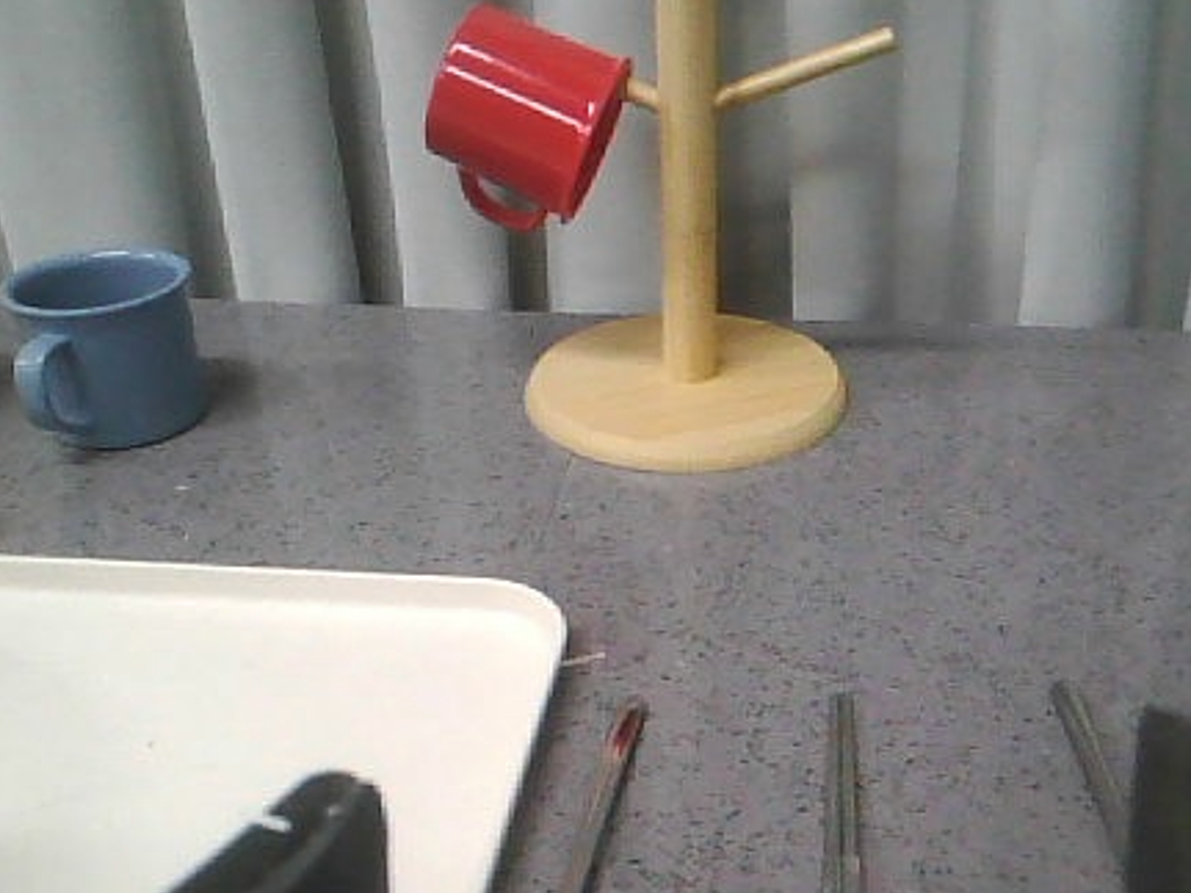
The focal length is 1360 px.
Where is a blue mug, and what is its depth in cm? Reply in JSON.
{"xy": [106, 369], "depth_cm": 56.5}
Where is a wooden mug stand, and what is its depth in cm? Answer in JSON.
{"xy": [689, 388], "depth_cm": 61.6}
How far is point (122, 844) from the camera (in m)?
0.39
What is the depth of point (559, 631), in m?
0.45
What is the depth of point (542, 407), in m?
0.60
